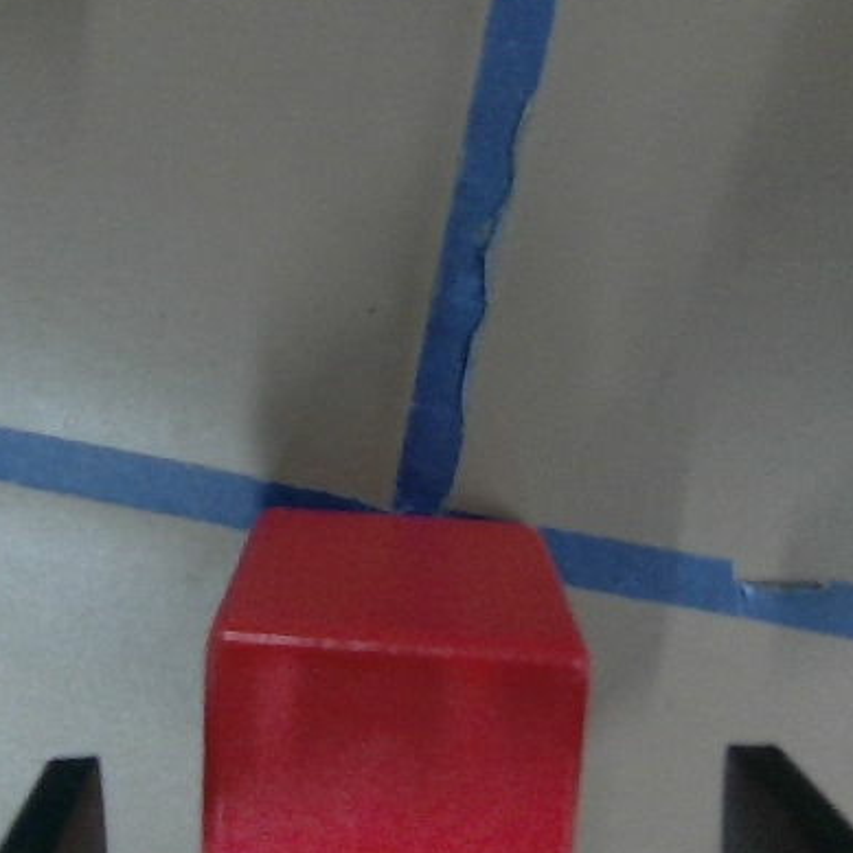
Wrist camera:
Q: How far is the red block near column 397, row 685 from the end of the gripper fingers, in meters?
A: 0.038 meters
